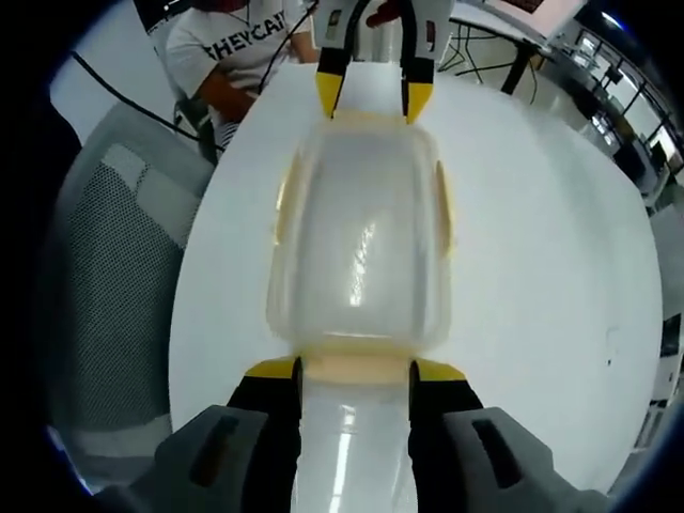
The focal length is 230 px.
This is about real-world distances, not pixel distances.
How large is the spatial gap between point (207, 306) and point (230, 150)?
0.650 ft

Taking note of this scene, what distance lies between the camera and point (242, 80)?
414mm

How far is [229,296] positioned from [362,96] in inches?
12.06

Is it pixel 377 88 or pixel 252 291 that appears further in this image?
pixel 377 88

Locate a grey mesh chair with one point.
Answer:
(107, 267)

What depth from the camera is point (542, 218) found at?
20.2 centimetres

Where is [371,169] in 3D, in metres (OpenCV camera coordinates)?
(0.020, -0.089, 0.209)

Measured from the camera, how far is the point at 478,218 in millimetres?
203

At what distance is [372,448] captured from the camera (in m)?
0.146

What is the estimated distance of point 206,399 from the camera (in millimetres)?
159

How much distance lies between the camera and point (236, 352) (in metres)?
0.173

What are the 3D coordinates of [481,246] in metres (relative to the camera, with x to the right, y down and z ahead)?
(0.127, -0.013, 0.194)

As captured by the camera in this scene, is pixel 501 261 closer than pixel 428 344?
No

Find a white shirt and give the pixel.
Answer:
(241, 48)

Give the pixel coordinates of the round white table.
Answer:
[556,267]

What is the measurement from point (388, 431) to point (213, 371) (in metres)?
0.168

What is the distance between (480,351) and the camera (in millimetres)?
167

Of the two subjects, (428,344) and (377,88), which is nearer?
(428,344)

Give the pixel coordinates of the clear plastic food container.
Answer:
[363, 247]

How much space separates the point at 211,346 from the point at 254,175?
18.6 cm

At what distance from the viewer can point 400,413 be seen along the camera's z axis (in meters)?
0.155
